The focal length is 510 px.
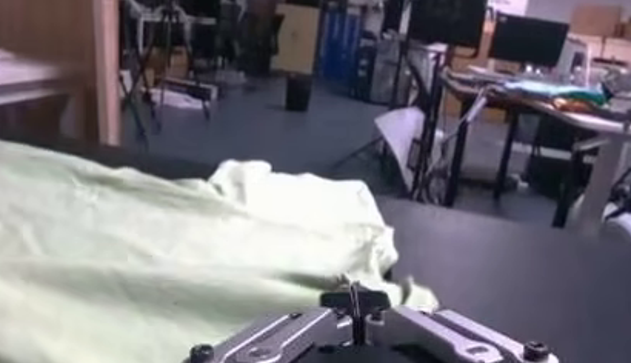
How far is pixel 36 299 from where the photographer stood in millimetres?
272

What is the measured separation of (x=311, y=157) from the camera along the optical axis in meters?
3.596

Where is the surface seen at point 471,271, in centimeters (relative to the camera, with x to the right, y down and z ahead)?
(12.2, 7.0, 39.2)

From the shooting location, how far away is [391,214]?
1.588 ft

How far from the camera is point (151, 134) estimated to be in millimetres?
3635

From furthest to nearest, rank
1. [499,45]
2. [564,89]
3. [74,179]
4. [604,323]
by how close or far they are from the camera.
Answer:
[499,45] > [564,89] > [74,179] > [604,323]

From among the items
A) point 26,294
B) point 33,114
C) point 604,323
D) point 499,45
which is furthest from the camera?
point 499,45

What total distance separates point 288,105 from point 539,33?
8.298 ft

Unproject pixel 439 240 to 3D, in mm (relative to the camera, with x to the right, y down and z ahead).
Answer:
(108, 52, 439)

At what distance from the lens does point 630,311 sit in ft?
1.183

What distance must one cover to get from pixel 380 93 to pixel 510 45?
2.719 m

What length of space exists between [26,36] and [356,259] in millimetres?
1415

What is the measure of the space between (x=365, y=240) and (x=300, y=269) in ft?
0.238

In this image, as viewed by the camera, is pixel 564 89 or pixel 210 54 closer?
pixel 564 89

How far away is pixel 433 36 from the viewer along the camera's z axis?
6.814 feet

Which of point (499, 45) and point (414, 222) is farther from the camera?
point (499, 45)

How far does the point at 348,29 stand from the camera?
6.903 meters

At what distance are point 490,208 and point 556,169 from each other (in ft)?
3.040

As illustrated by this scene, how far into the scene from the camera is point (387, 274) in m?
0.371

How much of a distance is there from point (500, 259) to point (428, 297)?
118mm

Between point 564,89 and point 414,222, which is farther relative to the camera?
point 564,89

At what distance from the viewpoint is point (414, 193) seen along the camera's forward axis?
2.288m

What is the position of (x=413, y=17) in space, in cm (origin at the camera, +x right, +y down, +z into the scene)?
(41.4, -69.2, 212.8)
